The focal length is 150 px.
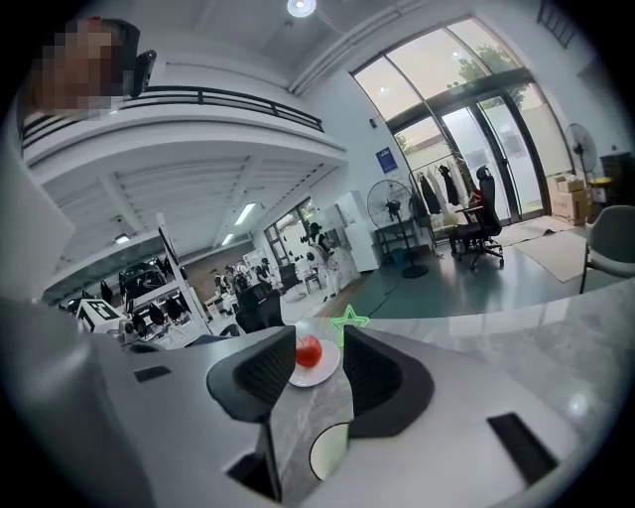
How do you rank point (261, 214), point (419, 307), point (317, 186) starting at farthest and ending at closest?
point (261, 214), point (317, 186), point (419, 307)

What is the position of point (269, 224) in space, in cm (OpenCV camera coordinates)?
(-151.9, -83.4, 435.4)

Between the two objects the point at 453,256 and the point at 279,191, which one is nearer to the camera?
the point at 453,256

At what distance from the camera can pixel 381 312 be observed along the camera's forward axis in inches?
61.12

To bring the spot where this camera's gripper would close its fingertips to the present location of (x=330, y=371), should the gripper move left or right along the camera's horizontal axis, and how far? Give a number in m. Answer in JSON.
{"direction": "right", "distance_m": 0.033}

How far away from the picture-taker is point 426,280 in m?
1.689

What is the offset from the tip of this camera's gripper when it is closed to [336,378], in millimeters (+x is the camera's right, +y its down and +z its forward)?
(46, 233, 173)

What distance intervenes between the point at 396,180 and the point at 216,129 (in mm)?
2848

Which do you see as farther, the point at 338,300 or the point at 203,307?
the point at 203,307

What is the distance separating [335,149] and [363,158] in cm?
58.2

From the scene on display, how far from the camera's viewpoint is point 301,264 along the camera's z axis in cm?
421.4

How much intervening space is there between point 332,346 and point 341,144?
3.445 m

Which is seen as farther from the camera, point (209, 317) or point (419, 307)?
point (209, 317)

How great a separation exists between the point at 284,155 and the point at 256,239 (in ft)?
10.036

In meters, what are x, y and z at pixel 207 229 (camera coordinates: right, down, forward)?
(-3.212, -0.651, 3.701)

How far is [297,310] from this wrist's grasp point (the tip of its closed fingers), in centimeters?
310.4

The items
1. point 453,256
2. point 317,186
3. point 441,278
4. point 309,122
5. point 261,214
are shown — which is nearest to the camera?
point 441,278

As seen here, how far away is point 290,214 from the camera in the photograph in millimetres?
4305

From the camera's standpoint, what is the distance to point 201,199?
2.330 metres

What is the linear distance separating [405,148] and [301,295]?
3977 mm

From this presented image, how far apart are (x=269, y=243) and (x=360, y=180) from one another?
10.204ft

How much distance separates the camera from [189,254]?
12.034 feet

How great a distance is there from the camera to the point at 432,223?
2.536 meters

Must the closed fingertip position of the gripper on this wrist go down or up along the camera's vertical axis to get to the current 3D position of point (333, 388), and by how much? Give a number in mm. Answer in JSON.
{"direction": "down", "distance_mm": 239}

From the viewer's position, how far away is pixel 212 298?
12.549ft

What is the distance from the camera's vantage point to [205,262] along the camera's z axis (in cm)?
391.4

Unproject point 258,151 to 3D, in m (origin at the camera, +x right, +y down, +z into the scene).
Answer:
(-0.795, -1.313, 1.651)
